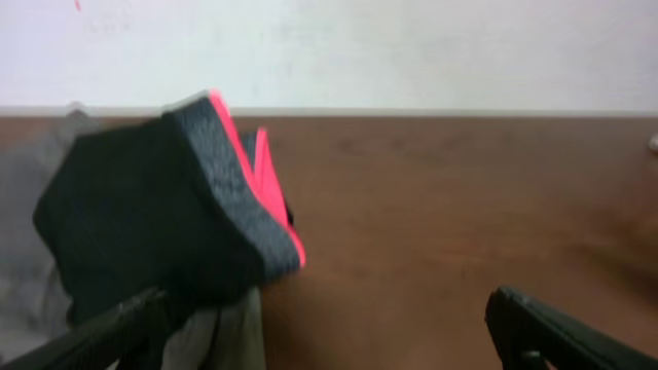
[request] Guess how far point column 626, row 161 is from the lens. No need to be exact. Tell me briefly.
[reply] 63 cm.
[request] Guess how far point column 218, row 309 is from the lens. No need to be exact. Tell me briefly.
[reply] 26 cm.
[request] Guess how far point column 564, row 236 is from the lens. No need to be exact. Tell me briefly.
[reply] 45 cm.
[request] Guess how far point column 348, row 285 is from the lens. No need to be exact. Tell me briefly.
[reply] 36 cm.
[request] Guess how far point column 132, row 49 is from the lens. No need to be exact. Tell me briefly.
[reply] 48 cm.
[request] Guess how far point column 495, row 186 is from the lens. No need to be exact. Tell me briefly.
[reply] 52 cm.
[request] In this picture, how far from the camera is point column 213, row 299? No need to be exact. Tell me briefly.
[reply] Point column 213, row 299 sits about 25 cm away.
